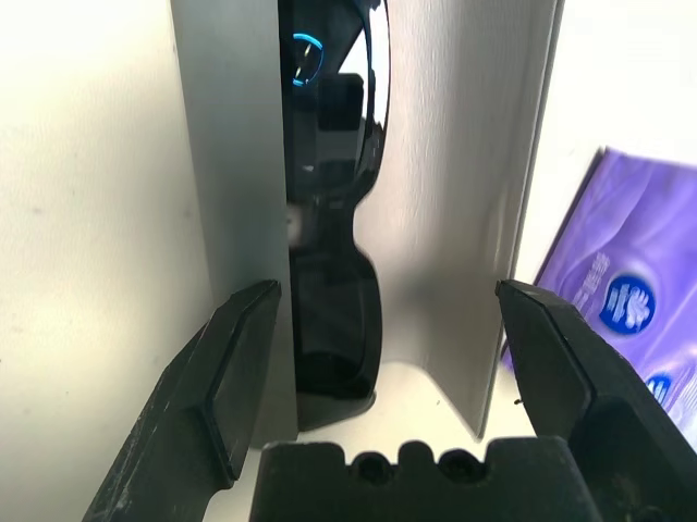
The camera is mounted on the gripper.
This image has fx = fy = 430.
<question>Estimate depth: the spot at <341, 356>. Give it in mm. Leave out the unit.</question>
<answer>150</answer>
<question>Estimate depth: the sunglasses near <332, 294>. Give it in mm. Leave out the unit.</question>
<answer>142</answer>
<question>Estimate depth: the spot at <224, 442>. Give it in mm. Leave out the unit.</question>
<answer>81</answer>
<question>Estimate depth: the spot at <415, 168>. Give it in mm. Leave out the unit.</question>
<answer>162</answer>
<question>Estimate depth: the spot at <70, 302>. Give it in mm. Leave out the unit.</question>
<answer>127</answer>
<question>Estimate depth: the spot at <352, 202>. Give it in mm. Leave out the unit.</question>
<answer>140</answer>
